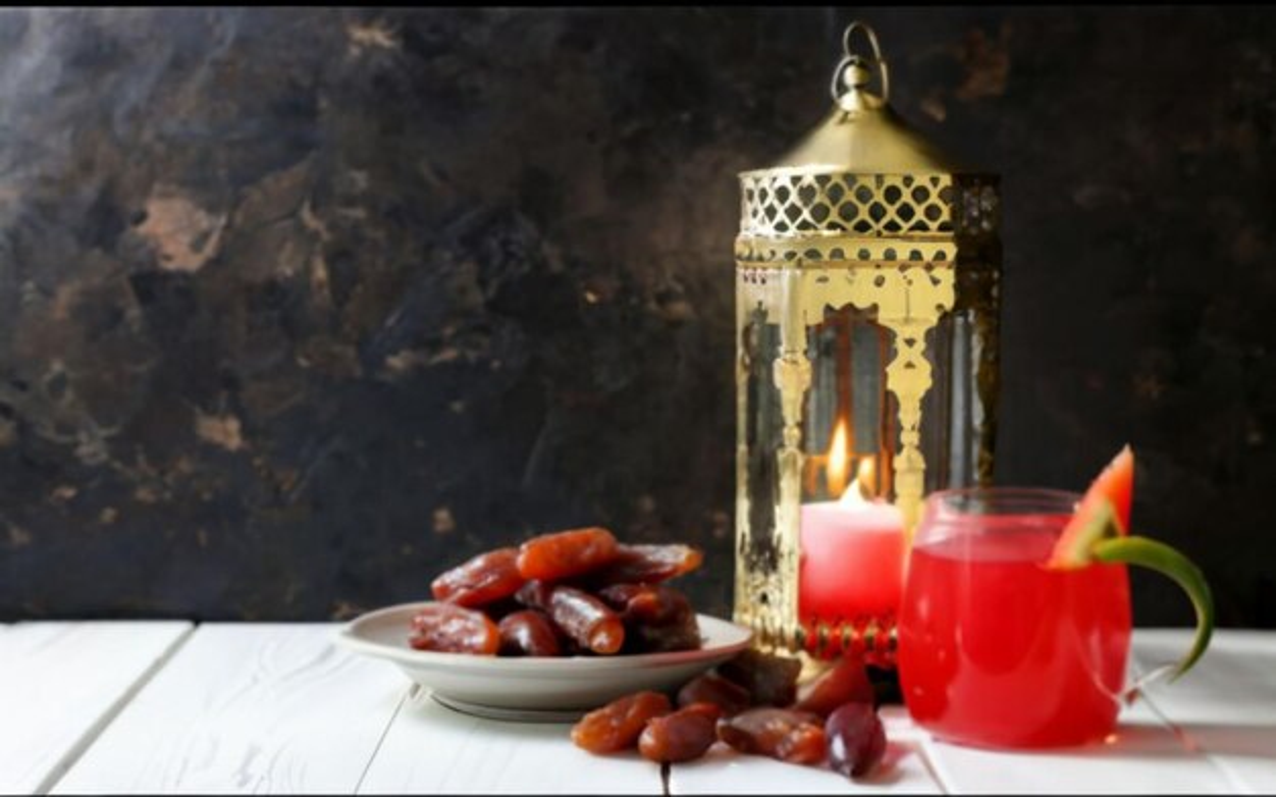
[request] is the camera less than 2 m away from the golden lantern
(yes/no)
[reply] yes
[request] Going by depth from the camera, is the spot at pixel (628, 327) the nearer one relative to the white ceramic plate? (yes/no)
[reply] no
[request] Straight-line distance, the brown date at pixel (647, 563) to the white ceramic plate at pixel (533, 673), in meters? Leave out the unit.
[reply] 0.078
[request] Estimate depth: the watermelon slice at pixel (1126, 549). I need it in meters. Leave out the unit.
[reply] 1.048
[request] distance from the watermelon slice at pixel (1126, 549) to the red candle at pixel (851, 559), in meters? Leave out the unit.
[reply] 0.138
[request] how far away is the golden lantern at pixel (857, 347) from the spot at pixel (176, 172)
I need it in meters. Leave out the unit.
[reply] 0.311
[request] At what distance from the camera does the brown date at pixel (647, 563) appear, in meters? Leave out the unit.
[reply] 1.145
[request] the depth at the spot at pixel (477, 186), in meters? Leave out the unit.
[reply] 1.283
